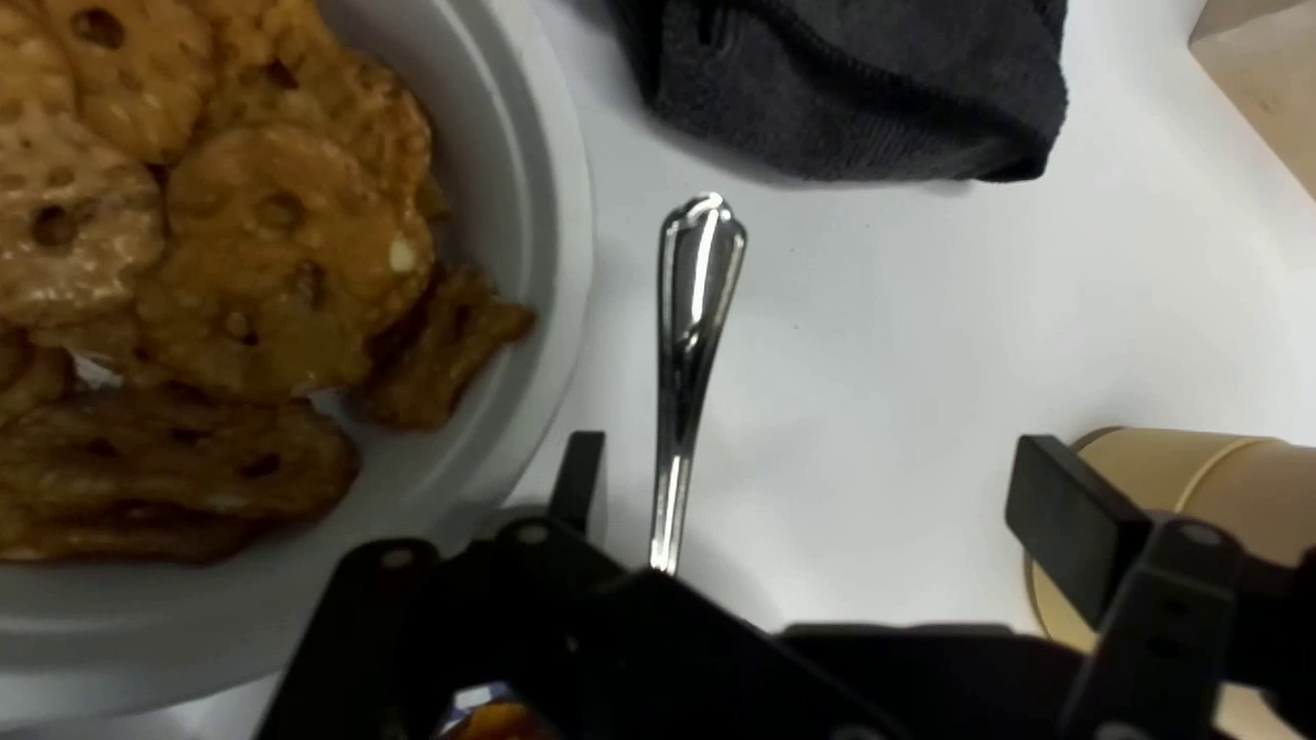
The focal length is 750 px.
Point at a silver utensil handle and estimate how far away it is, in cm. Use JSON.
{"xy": [701, 245], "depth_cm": 15.1}
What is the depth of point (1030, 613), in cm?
26.7
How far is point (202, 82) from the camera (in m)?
0.14
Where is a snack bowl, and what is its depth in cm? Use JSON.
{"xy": [135, 635], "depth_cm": 11.9}
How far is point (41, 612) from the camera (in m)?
0.12
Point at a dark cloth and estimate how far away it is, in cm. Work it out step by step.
Pixel: (847, 88)
Opposite edges: (642, 90), (1065, 90)
Size in pixels = 1065 - 642 = 423 px
Actual size: about 11.6 cm
Depth = focal length * actual size / size in pixels = 750 * 11.6 / 423 = 20.6 cm
